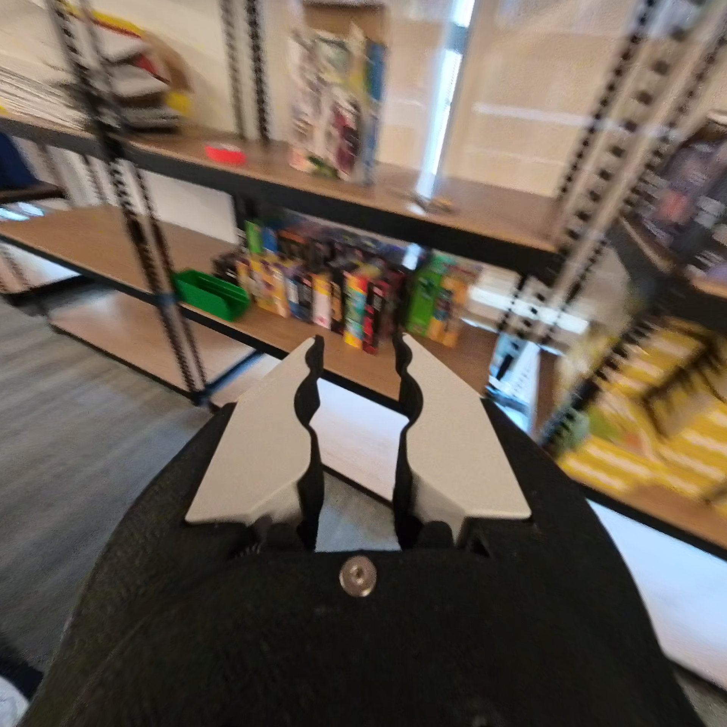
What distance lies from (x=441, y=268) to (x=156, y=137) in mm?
1054

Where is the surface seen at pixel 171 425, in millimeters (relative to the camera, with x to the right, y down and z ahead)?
(-975, 313, 1551)

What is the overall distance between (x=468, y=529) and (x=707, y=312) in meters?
0.711

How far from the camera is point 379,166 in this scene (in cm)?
106.5

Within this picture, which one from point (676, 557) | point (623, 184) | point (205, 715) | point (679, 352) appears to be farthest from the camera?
point (676, 557)

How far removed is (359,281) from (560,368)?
783mm

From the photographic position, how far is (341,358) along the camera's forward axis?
3.487 ft

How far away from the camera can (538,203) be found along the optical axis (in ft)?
2.877

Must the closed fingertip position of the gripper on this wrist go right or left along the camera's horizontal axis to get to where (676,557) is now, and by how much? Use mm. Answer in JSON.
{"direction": "right", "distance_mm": 1273}

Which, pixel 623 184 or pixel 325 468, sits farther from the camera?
pixel 325 468

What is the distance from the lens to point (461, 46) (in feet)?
2.957

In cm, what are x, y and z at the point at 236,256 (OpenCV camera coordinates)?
(-55.2, -46.3, 132.5)

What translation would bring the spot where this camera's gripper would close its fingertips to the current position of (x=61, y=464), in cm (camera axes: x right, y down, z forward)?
(-131.8, 45.6, 118.0)

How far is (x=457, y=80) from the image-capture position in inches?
37.16

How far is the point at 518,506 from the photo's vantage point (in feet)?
0.211

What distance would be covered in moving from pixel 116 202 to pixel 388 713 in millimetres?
2745

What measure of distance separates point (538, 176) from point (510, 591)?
125.5cm

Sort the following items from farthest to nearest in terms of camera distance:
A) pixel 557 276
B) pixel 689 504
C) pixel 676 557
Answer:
pixel 676 557, pixel 689 504, pixel 557 276

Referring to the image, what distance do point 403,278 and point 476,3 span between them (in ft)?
2.464

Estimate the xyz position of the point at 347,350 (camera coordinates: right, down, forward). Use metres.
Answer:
(-0.059, -0.046, 1.099)

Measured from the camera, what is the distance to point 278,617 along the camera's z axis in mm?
45

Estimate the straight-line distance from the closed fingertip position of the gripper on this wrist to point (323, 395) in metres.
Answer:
1.572

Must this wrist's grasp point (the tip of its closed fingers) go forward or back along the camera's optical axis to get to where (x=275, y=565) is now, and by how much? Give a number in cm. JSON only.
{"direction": "back", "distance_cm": 10.2}

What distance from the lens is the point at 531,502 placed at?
0.213ft

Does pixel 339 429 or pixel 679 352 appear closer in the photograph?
pixel 679 352

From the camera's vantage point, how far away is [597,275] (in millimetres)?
1050

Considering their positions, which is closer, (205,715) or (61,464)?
(205,715)
